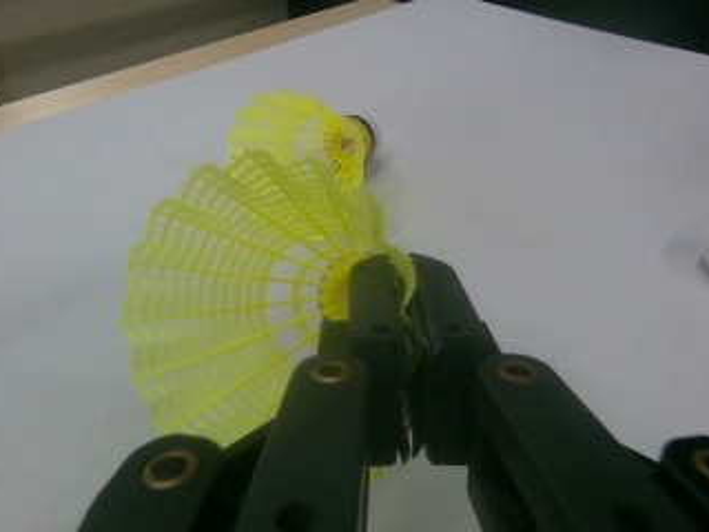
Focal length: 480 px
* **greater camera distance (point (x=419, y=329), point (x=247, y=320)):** Point (x=247, y=320)
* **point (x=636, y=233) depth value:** 21.6 centimeters
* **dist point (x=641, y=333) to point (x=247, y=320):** 14.1 centimeters
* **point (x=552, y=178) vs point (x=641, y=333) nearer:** Point (x=641, y=333)
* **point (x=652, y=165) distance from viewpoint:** 25.6 centimeters
